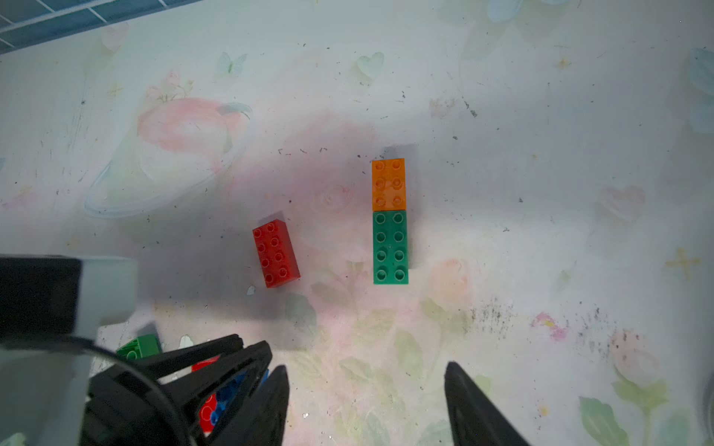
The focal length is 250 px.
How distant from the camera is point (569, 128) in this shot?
0.260 metres

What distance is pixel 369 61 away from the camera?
31.4cm

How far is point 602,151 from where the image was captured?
25.1 cm

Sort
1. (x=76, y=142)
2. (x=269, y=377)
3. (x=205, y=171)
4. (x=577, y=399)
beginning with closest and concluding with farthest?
1. (x=269, y=377)
2. (x=577, y=399)
3. (x=205, y=171)
4. (x=76, y=142)

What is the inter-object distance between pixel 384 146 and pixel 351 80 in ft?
0.310

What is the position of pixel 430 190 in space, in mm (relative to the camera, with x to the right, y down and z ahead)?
(77, -41, 275)

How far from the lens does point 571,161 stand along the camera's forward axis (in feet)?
0.834

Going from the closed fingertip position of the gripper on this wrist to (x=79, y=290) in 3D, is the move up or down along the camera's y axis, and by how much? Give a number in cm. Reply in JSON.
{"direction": "up", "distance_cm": 2.8}

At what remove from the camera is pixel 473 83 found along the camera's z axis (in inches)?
11.25

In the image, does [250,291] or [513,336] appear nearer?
[513,336]

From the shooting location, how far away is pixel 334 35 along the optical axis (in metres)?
0.330

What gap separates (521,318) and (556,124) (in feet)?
0.625

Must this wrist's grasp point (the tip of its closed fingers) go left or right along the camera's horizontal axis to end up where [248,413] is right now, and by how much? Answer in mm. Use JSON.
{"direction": "left", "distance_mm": 32}

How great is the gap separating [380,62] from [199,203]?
0.285 meters

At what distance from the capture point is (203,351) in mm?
217

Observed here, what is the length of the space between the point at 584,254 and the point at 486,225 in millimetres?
90

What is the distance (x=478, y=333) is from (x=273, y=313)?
218mm

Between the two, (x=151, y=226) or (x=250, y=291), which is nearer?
(x=250, y=291)

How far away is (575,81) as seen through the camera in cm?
26.6

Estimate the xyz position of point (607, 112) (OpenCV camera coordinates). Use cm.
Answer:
(25.2, -11.3, 25.6)

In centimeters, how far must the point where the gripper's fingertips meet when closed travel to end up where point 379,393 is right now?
18.9

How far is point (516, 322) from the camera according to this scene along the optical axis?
24.1 centimetres

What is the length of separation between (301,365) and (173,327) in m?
0.170

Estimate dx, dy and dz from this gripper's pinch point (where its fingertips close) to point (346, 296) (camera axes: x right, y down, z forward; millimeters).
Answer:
(-15, 16, 179)

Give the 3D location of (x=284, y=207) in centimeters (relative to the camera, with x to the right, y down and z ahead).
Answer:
(-9.2, -2.7, 30.4)

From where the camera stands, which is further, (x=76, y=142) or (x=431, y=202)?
(x=76, y=142)

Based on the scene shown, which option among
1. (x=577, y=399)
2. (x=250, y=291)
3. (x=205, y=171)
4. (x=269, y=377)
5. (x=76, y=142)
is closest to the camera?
(x=269, y=377)
